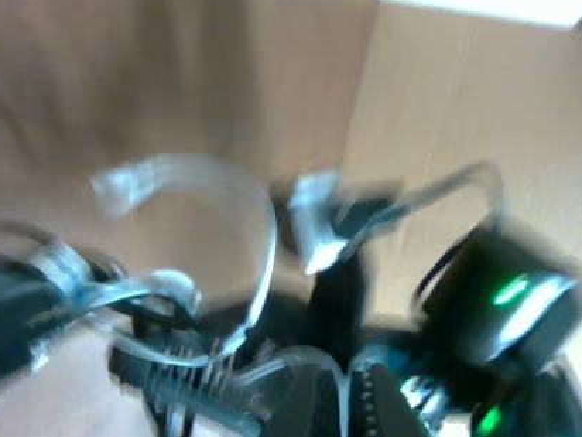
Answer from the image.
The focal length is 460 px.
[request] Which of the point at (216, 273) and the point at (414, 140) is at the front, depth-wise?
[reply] the point at (216, 273)
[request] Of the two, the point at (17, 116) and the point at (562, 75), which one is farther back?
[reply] the point at (562, 75)
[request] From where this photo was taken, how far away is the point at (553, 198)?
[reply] approx. 79.6 cm
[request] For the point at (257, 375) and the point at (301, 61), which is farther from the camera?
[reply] the point at (301, 61)
